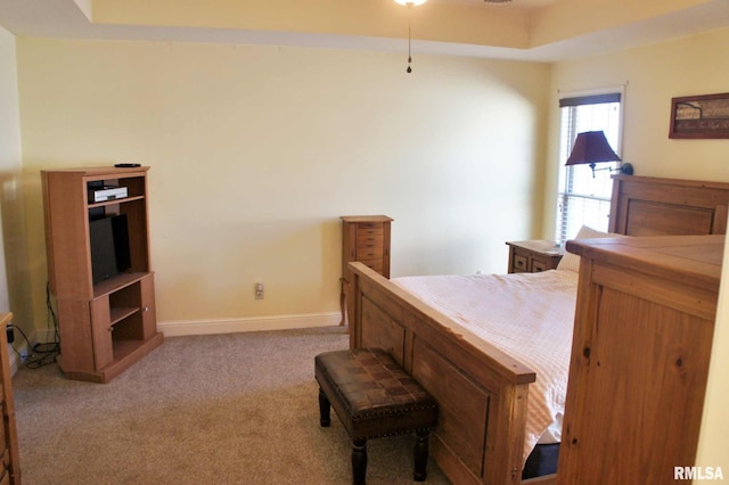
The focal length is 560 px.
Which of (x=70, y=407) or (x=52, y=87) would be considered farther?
(x=52, y=87)

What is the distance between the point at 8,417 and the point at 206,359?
2029mm

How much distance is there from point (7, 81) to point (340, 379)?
325 centimetres

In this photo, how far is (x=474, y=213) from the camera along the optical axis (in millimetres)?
5289

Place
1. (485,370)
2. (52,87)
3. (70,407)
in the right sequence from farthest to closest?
(52,87) > (70,407) > (485,370)

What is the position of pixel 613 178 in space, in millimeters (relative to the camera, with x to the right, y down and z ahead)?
(1981, -512, 4434)

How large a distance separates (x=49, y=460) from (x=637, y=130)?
14.6 feet

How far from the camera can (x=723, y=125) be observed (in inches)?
144

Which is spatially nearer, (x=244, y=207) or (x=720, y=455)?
(x=720, y=455)

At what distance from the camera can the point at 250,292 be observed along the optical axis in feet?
15.7

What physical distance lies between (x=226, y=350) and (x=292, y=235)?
1116 millimetres

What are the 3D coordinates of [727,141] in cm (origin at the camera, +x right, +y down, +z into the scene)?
(238, -66, 366)

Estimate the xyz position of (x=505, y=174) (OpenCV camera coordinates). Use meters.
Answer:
(1.35, -0.65, 5.33)

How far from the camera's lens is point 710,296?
0.86m

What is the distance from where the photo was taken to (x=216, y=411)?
3326mm

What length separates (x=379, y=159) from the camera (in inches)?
194

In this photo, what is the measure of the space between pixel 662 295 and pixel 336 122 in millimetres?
4065

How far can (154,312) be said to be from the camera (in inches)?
175

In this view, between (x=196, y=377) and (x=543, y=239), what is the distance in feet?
11.4

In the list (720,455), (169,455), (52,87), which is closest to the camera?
(720,455)

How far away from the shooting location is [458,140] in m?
5.13

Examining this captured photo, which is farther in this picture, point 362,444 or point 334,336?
point 334,336

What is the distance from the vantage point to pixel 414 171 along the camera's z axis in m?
5.05
